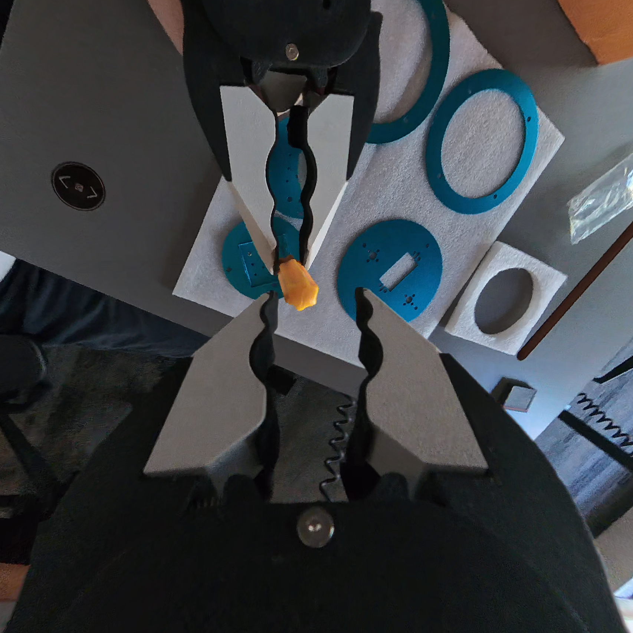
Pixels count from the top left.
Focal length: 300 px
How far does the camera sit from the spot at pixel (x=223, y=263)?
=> Approximately 10.8 in.
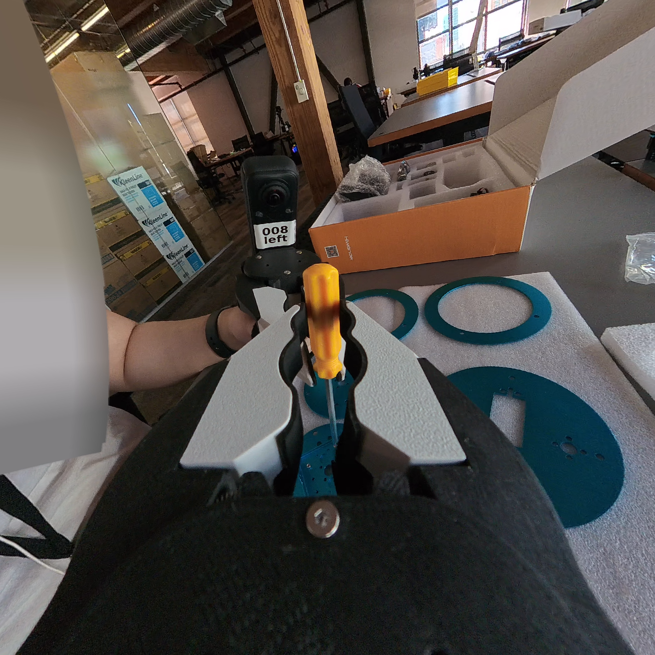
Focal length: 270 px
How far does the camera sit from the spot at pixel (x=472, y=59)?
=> Approximately 113.1 in.
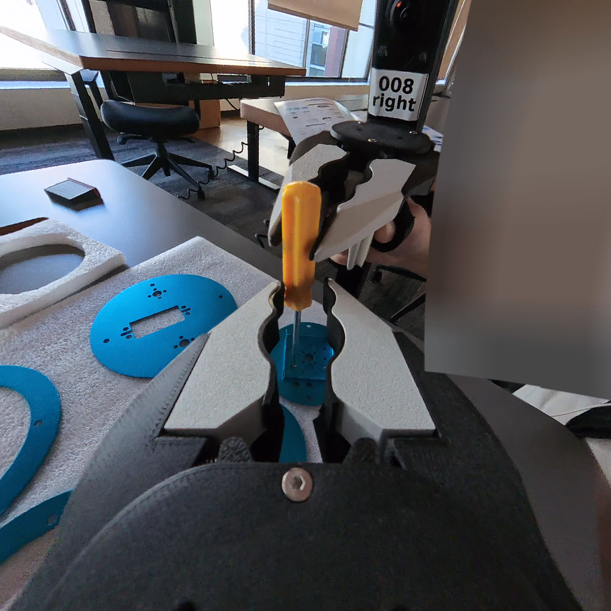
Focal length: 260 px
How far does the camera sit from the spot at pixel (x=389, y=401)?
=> Approximately 2.7 in.
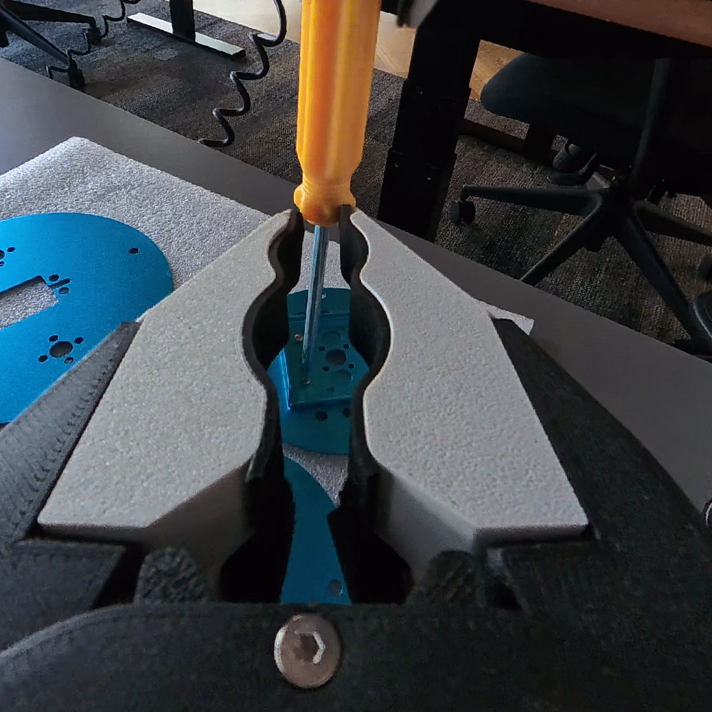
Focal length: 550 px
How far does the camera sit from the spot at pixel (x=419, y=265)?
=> Approximately 4.3 in.
